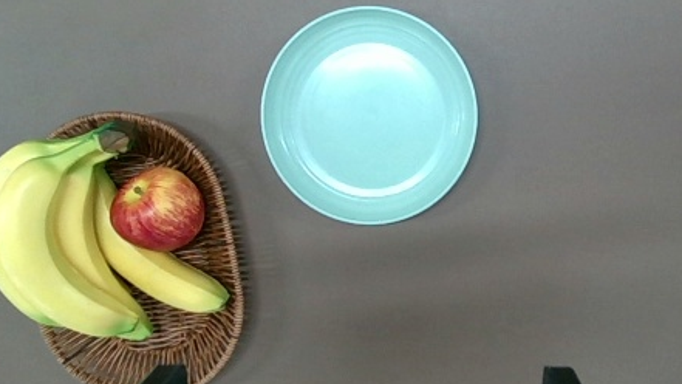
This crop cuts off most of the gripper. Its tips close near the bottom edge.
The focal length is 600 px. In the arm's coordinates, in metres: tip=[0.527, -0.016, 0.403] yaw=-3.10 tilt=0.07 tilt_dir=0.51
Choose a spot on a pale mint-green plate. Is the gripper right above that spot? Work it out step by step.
Pale mint-green plate: pixel (370, 115)
Going straight down, the gripper lands at: (420, 167)
Gap right in the image ≈ -0.046 m
Gap up in the image ≈ 0.049 m
Image right, in the arm's axes = (cos(yaw), sin(yaw)) = (cos(-3.10), sin(-3.10)) = (-0.999, -0.042)
Image up, in the arm's axes = (-sin(yaw), cos(yaw)) = (0.042, -0.999)
Move = gap right · image right + gap up · image up = -0.046 · (-0.999, -0.042) + 0.049 · (0.042, -0.999) = (0.048, -0.047) m
New position = tip + move = (0.527, -0.016) + (0.048, -0.047) = (0.575, -0.063) m
Distance to move = √(0.048² + (-0.047)²) = 0.067 m
Lined up (within 0.02 m)? 0.067 ≥ 0.02, so no
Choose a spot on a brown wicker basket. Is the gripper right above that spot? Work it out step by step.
Brown wicker basket: pixel (215, 239)
Going straight down, the gripper lands at: (420, 167)
Gap right in the image ≈ -0.195 m
Gap up in the image ≈ -0.064 m
Image right, in the arm's axes = (cos(yaw), sin(yaw)) = (cos(-3.10), sin(-3.10)) = (-0.999, -0.042)
Image up, in the arm's axes = (-sin(yaw), cos(yaw)) = (0.042, -0.999)
Move = gap right · image right + gap up · image up = -0.195 · (-0.999, -0.042) + (-0.064) · (0.042, -0.999) = (0.192, 0.072) m
New position = tip + move = (0.527, -0.016) + (0.192, 0.072) = (0.719, 0.056) m
Distance to move = √(0.192² + 0.072²) = 0.205 m
Lined up (within 0.02 m)? 0.205 ≥ 0.02, so no
